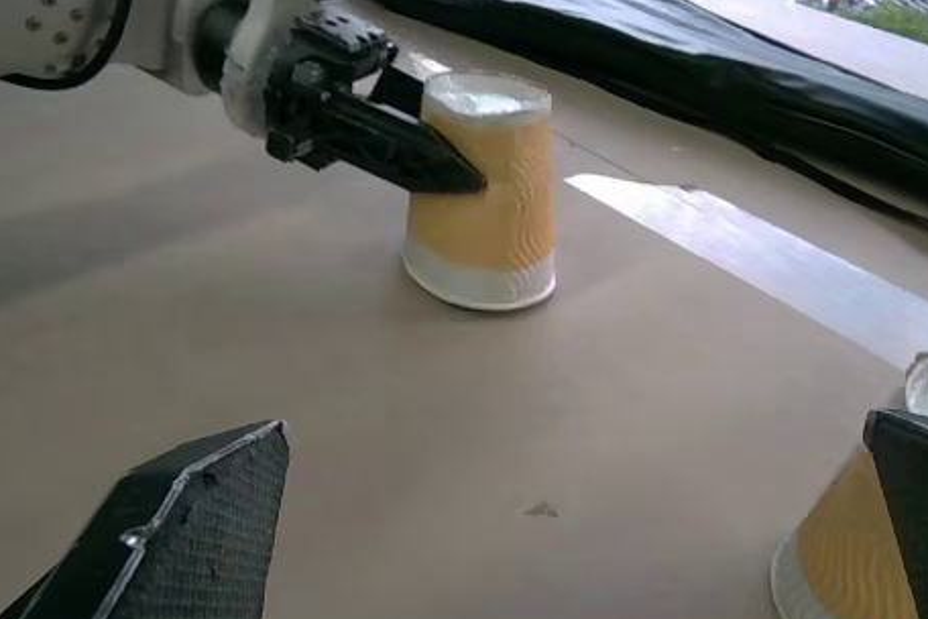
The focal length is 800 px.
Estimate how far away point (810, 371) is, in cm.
33.8
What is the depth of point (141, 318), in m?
0.348
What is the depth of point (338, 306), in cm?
36.0
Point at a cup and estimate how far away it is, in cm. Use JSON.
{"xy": [481, 251], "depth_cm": 35.7}
